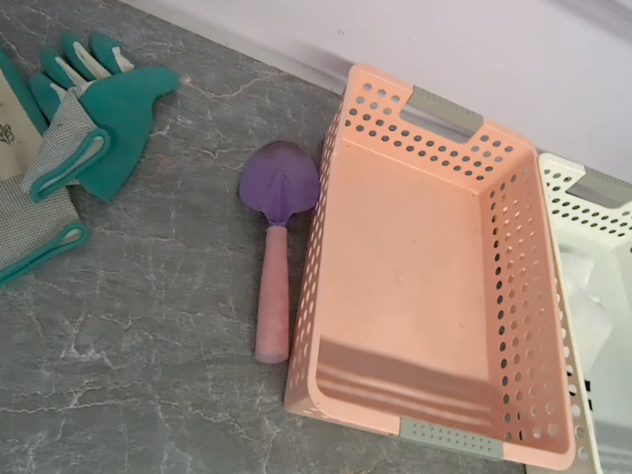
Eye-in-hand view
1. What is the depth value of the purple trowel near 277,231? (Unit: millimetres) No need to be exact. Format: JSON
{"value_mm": 396}
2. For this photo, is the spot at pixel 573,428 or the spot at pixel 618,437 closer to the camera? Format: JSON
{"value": "spot at pixel 573,428"}
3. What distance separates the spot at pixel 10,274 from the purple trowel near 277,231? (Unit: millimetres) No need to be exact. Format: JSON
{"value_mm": 192}
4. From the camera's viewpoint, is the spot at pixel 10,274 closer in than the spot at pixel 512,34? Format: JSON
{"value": true}
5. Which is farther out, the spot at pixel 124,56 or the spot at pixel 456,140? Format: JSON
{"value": "spot at pixel 456,140"}
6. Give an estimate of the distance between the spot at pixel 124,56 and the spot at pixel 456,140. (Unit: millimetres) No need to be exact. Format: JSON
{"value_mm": 334}
